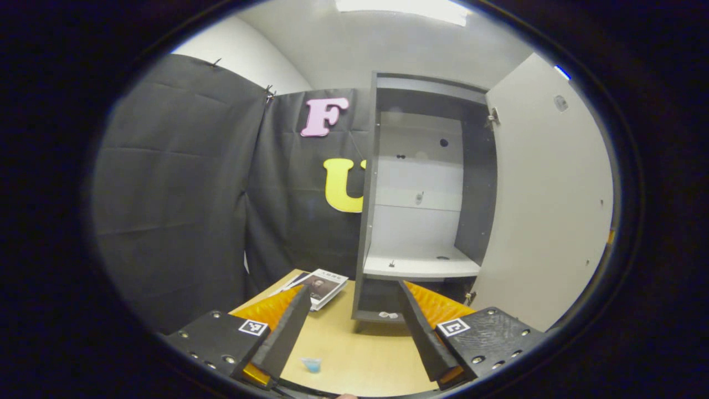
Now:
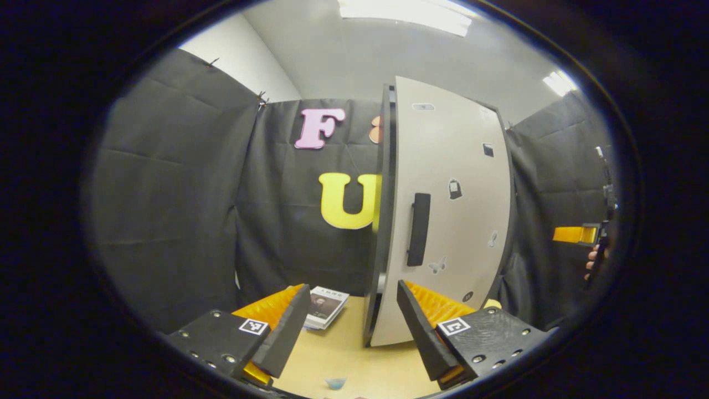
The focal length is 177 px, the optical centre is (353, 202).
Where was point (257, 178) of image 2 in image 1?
[266, 165]
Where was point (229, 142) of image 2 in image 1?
[238, 133]
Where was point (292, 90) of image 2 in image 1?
[301, 81]
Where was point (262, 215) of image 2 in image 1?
[270, 200]
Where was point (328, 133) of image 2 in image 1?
[332, 121]
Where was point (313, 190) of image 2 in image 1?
[318, 175]
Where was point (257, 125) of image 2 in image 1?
[265, 116]
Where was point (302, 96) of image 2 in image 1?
[311, 87]
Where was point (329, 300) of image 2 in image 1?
[327, 282]
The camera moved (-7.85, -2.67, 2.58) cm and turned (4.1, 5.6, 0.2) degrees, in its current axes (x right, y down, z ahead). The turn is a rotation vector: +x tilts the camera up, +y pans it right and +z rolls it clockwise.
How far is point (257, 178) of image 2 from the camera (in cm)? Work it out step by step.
Match in image 1: (266, 165)
Lens distortion: too large to triangulate
Estimated depth ≈ 92.3 cm
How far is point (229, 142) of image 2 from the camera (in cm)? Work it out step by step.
Match in image 1: (238, 133)
Lens distortion: too large to triangulate
Estimated depth ≈ 80.0 cm
